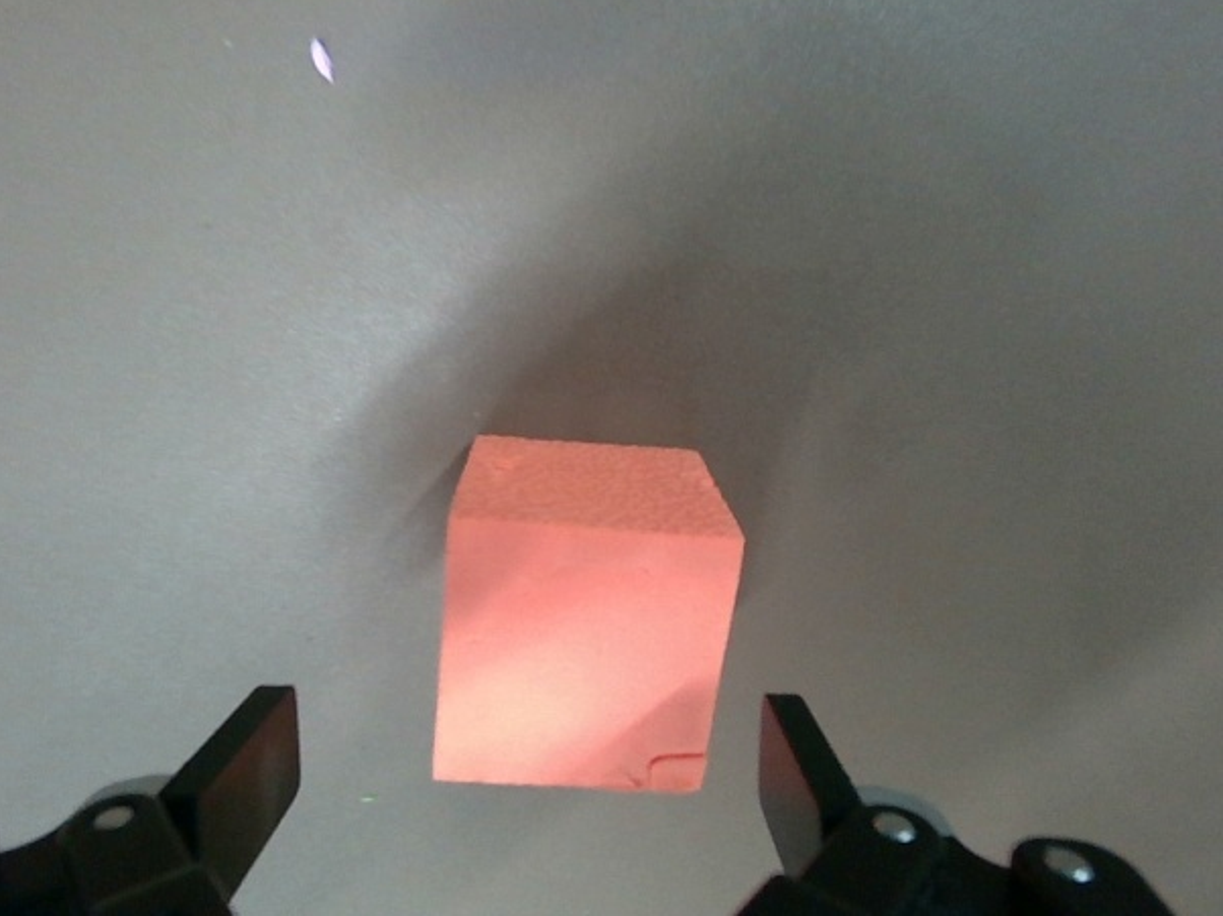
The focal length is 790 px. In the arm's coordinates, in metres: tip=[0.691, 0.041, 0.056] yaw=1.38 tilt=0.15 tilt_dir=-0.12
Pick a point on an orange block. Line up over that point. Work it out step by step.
Orange block: pixel (594, 555)
Spot straight below the gripper: (530, 722)
Gap right in the image: about 0.014 m
Gap up in the image: about 0.037 m
Image right, in the arm's axes = (cos(yaw), sin(yaw)) = (cos(1.38), sin(1.38)) = (0.190, 0.982)
Image up, in the arm's axes = (-sin(yaw), cos(yaw)) = (-0.982, 0.190)
Move = gap right * image right + gap up * image up = 0.014 * (0.190, 0.982) + 0.037 * (-0.982, 0.190) = (-0.034, 0.021) m
Target = tip + move = (0.691, 0.041) + (-0.034, 0.021) = (0.657, 0.062) m
Distance to move = sqrt((-0.034)^2 + 0.021^2) = 0.040 m
Lined up already (within 0.02 m)? 0.040 >= 0.02, so no
